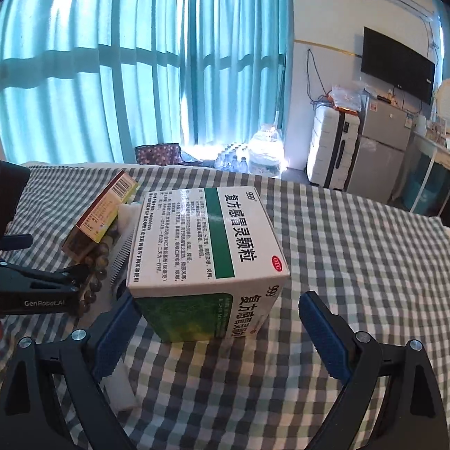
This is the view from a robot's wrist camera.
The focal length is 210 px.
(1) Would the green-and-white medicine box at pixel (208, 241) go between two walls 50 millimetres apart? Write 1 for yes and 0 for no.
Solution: 0
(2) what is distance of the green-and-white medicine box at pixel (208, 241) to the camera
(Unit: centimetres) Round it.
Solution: Somewhere near 11 centimetres.
